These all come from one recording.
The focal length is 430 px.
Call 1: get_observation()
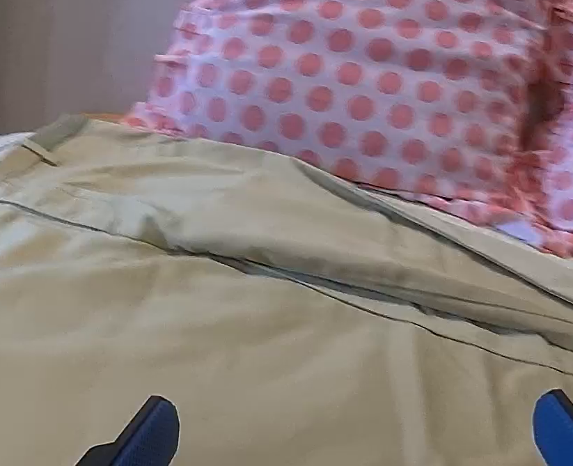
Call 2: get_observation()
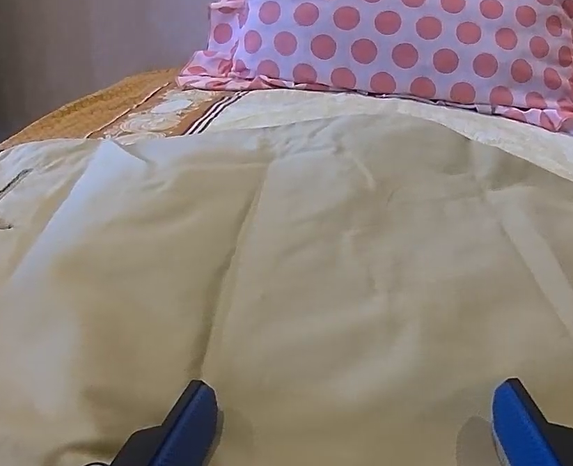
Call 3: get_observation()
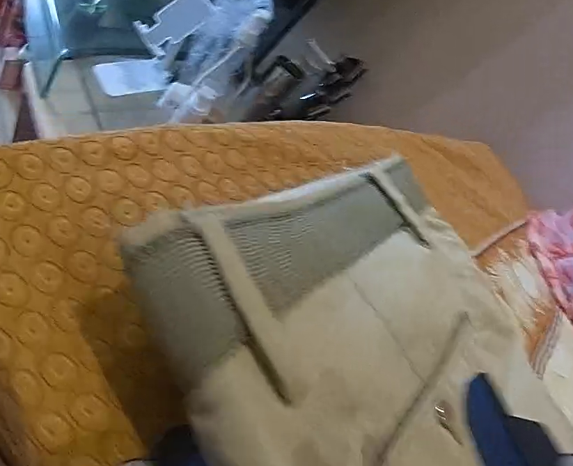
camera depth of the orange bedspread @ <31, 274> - 0.11 meters
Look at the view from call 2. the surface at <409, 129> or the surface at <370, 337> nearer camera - The surface at <370, 337>
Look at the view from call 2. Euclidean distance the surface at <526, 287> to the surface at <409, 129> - 0.14 meters
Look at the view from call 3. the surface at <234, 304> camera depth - 0.12 meters
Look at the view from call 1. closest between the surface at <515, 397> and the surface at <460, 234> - The surface at <515, 397>
